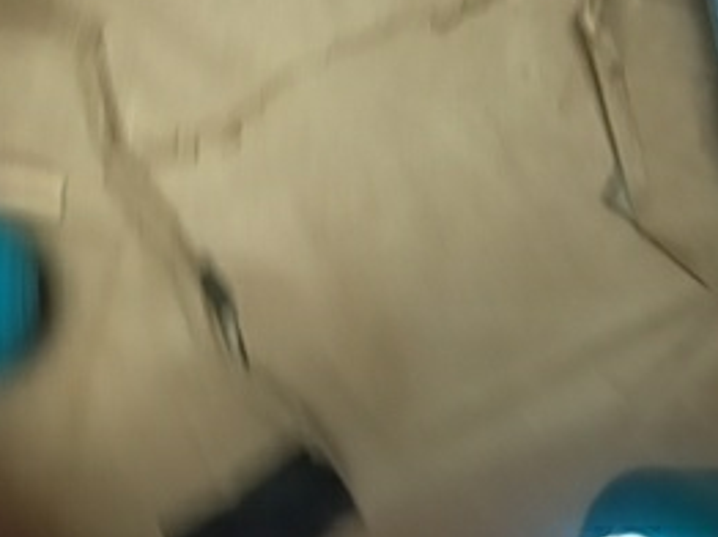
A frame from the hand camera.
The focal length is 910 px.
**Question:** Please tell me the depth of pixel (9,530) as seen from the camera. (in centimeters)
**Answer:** Around 20.8 centimeters.

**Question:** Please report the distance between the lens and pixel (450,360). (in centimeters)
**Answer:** 21.6 centimeters.

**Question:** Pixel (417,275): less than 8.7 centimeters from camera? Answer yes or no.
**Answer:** No

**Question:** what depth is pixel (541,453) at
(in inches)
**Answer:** Roughly 8.5 inches.

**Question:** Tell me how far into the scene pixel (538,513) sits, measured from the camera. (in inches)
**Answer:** Looks like 8.5 inches.

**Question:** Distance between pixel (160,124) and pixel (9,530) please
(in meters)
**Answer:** Roughly 0.104 meters in a straight line.

